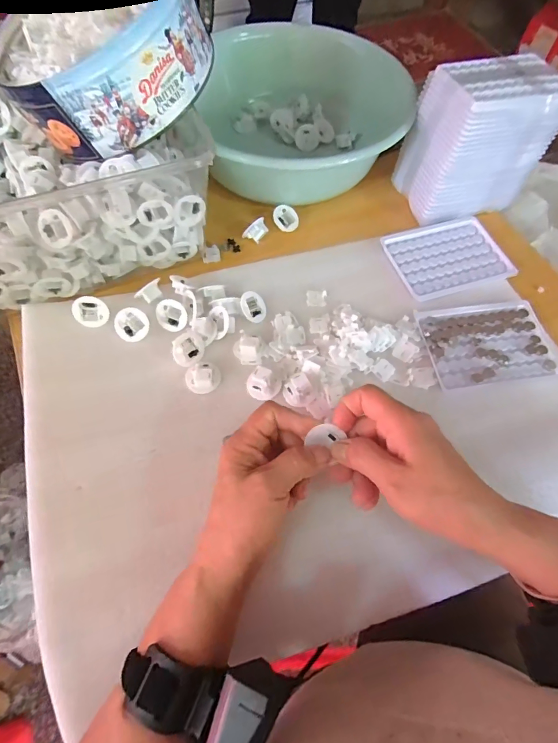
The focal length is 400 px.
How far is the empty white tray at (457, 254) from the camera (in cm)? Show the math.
Opposite edges: (381, 239), (516, 273)
True size ≈ 16.0 cm
Size in pixels = sqrt((516 - 381)^2 + (273 - 239)^2) = 139 px
Depth = focal length * true size / size in pixels = 400 * 16.0 / 139 = 46.0 cm
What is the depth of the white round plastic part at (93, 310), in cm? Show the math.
Opposite edges: (71, 312), (109, 312)
True size ≈ 3.8 cm
Size in pixels = 109 - 71 = 38 px
Depth = focal length * true size / size in pixels = 400 * 3.8 / 38 = 40.0 cm
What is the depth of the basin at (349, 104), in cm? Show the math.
Opposite edges: (195, 108), (416, 108)
True size ≈ 29.4 cm
Size in pixels = 416 - 195 = 221 px
Depth = focal length * true size / size in pixels = 400 * 29.4 / 221 = 53.2 cm
